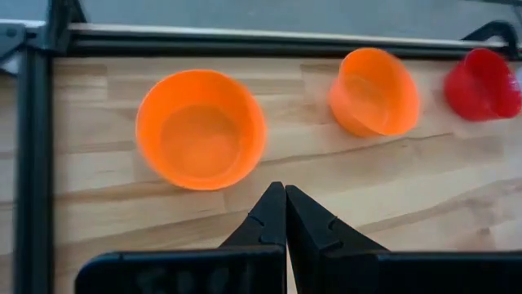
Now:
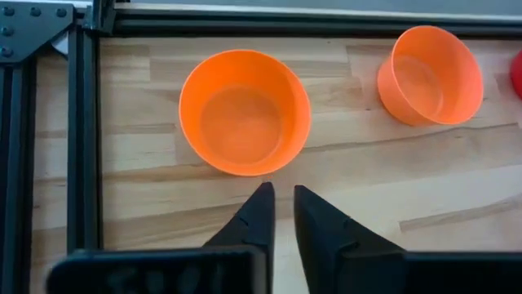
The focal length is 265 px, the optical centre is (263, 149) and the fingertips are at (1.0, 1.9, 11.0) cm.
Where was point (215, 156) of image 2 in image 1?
[174, 172]
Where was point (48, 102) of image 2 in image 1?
out of view
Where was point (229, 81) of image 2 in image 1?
[187, 100]
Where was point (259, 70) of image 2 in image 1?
[216, 89]
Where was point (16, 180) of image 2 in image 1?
out of view
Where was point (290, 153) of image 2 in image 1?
[248, 167]
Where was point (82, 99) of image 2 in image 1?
[33, 119]
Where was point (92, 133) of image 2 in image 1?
[44, 153]
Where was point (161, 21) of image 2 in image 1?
[119, 42]
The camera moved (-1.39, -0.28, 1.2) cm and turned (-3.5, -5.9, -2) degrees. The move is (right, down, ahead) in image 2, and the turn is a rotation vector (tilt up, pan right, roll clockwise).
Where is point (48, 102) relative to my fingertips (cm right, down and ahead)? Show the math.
In image 1: out of view, so can't triangulate
Depth ≈ 24.2 cm
Right of the camera ≈ -19.9 cm
Down from the camera ≈ -4.3 cm
From the fingertips = (right, down, depth) - fingertips = (-19.9, -4.3, 24.2) - (1.0, 1.9, 11.0) = (-20.9, -6.2, 13.2) cm
Would closing now pinch that exact spot? no
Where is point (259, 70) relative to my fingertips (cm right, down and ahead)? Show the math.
In image 1: (216, 89)
Lens distortion: small, but the point shifts too little to triangulate reliably
Depth ≈ 26.6 cm
Right of the camera = (x - centre x) * depth / focal length = (259 - 263) * 26.6 / 265 = -0.4 cm
Down from the camera = (y - centre y) * depth / focal length = (70 - 149) * 26.6 / 265 = -7.9 cm
From the fingertips = (right, down, depth) - fingertips = (-0.4, -7.9, 26.6) - (1.0, 1.9, 11.0) = (-1.4, -9.8, 15.6) cm
Would closing now pinch that exact spot? no
